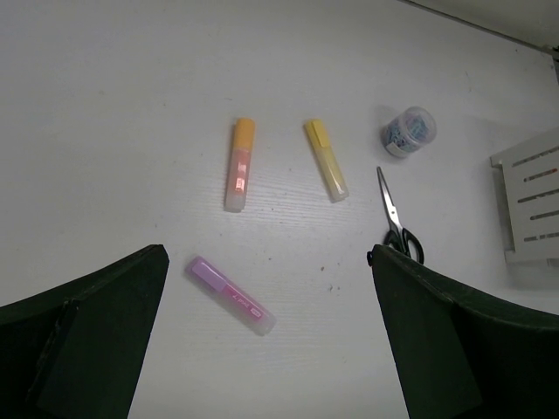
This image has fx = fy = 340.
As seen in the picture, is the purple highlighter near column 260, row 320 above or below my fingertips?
Below

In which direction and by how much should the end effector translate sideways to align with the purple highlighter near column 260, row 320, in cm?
Left 1.8 cm

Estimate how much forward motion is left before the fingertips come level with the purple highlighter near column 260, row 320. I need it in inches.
2.7 in

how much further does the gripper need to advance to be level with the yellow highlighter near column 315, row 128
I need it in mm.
302 mm

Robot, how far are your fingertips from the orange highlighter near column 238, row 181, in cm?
27.2 cm

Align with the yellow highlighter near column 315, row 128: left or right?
Right

